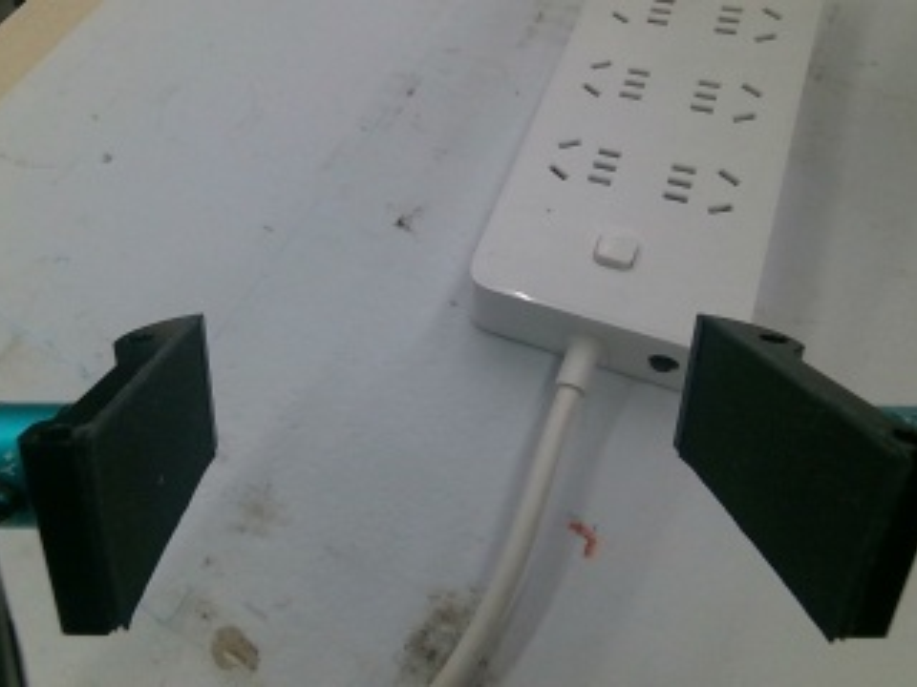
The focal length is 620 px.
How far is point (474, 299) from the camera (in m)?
0.210
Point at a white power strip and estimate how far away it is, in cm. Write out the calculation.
Position in the image: (623, 244)
Edges: (523, 144), (775, 201)
Apparent size = sqrt((775 - 523)**2 + (201 - 144)**2) = 258 px
Actual size ~ 8.5 cm
Depth = focal length * actual size / apparent size = 620 * 8.5 / 258 = 20.4 cm
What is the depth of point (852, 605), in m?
0.072
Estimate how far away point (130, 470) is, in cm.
7.9
